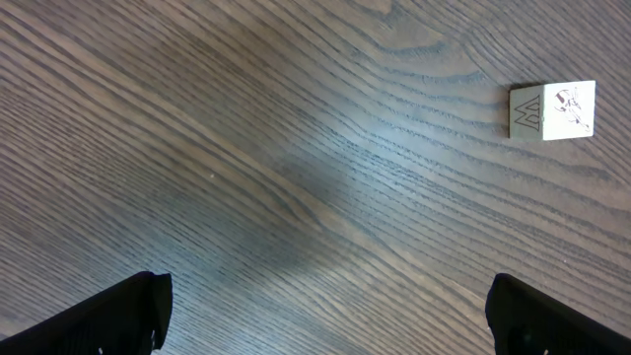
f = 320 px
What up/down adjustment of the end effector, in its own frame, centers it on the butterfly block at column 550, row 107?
Up by 1.2 inches.

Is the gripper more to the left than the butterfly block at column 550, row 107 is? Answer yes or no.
Yes.

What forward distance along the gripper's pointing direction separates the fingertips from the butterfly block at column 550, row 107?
4.1 inches.

